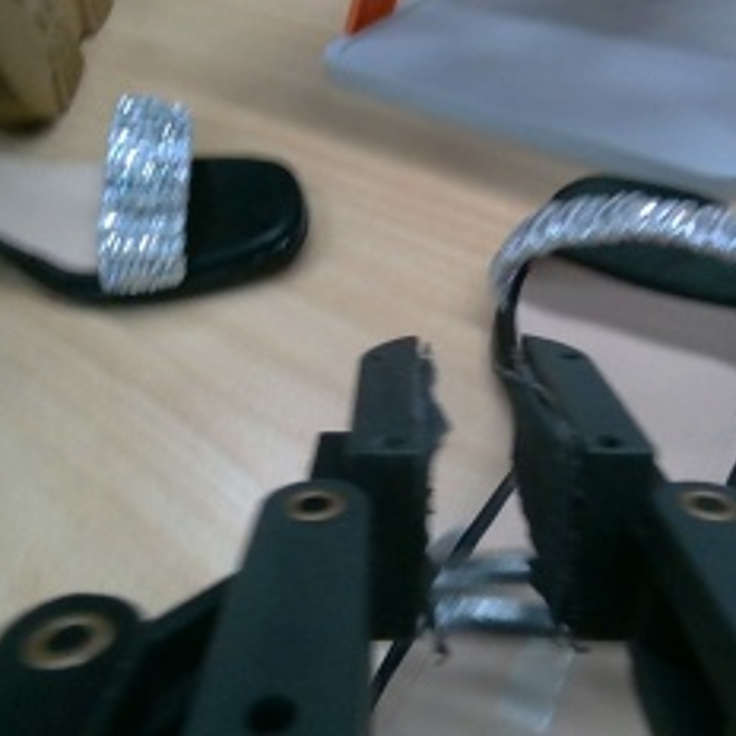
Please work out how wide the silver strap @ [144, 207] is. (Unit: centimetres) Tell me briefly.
The breadth of the silver strap @ [144, 207] is about 2.9 cm.
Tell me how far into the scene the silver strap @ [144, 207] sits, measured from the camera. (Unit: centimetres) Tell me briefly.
In this image, the depth of the silver strap @ [144, 207] is roughly 24.8 cm.
